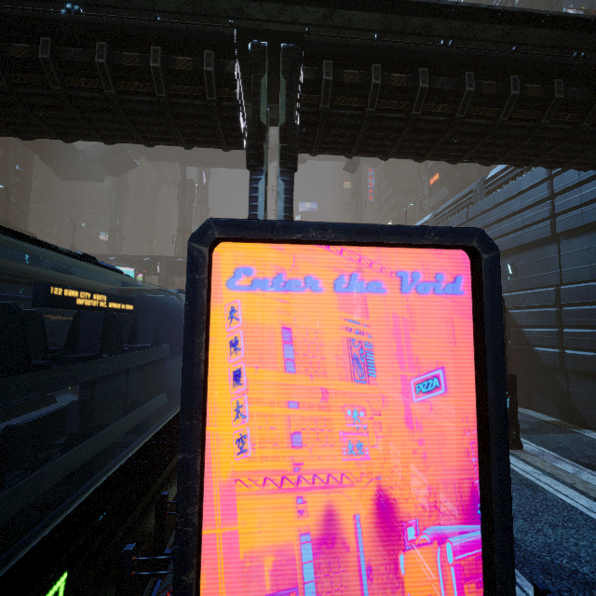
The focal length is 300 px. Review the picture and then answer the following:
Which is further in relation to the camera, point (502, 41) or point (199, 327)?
point (502, 41)

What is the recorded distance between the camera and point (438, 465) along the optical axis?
8.84 m

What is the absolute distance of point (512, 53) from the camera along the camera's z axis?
8.34 m

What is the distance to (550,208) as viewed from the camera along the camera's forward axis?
13.9 metres

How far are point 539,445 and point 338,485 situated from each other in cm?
788

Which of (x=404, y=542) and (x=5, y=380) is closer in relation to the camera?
(x=5, y=380)

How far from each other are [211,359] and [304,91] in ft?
28.1

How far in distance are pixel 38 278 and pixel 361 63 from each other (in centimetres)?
4019

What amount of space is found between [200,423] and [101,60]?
32.0ft

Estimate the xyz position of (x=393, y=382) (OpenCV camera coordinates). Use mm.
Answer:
(6932, 6120, 21641)

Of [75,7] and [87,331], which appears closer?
[87,331]

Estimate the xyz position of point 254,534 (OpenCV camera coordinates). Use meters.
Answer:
(-0.85, 4.64, 5.86)

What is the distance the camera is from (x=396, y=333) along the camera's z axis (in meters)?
28.1

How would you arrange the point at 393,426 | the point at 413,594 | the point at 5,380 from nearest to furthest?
the point at 5,380, the point at 413,594, the point at 393,426

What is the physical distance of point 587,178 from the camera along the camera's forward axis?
40.2 ft

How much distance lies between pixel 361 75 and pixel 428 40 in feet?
7.38

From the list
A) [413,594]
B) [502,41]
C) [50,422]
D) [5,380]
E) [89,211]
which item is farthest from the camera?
[89,211]

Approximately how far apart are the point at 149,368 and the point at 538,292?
16953 millimetres

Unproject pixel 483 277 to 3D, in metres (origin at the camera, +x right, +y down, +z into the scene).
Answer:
(1.44, -0.16, 2.31)

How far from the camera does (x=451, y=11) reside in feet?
24.9

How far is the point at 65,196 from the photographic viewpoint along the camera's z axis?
74.6 m

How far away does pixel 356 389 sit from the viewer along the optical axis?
747 inches

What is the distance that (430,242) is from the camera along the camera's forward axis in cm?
230
